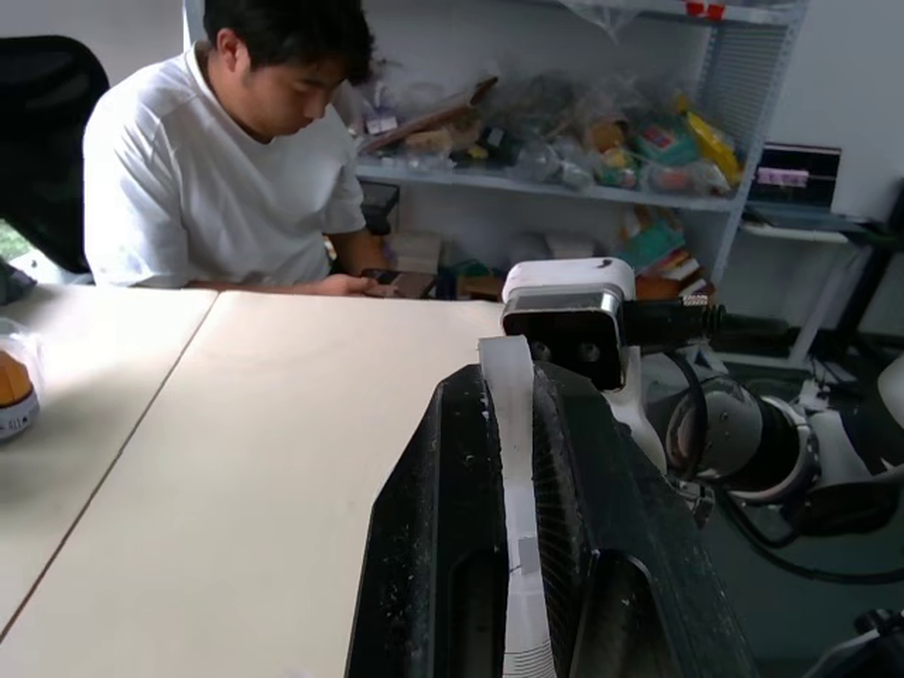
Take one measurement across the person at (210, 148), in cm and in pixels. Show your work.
Real size ≈ 42.1 cm
Edges: (84, 148), (353, 148)
Size in the image = 353 − 84 = 269 px
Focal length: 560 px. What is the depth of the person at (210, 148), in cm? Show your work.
Depth = focal length × real size / size in the image = 560 × 42.1 / 269 = 87.6 cm
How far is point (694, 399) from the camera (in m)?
0.276
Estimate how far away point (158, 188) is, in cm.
80.0
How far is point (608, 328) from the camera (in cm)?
19.0
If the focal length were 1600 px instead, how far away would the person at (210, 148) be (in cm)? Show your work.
Depth = focal length × real size / size in the image = 1600 × 42.1 / 269 = 250.4 cm
